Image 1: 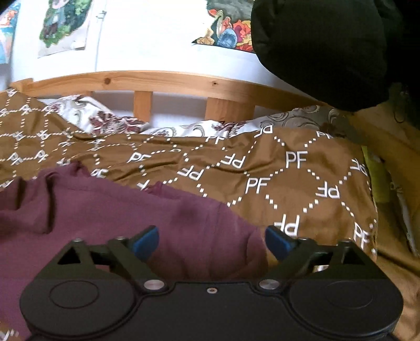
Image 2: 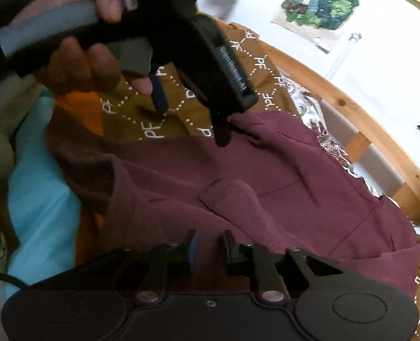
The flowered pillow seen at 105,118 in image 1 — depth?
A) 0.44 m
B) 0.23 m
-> A
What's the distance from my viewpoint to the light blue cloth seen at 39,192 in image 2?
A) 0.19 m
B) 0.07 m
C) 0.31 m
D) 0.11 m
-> D
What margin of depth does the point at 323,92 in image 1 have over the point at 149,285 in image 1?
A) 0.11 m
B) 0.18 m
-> B
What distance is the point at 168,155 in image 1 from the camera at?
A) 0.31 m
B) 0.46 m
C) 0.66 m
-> A
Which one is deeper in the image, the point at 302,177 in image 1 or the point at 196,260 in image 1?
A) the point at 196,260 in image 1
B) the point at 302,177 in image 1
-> B
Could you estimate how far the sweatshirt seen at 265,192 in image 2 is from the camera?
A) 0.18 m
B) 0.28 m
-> B
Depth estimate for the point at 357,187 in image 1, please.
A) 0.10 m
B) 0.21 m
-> B
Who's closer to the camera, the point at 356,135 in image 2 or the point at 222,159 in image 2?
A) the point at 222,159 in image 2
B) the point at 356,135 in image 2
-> A
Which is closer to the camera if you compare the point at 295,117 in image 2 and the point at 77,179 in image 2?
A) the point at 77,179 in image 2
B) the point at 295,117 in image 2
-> A
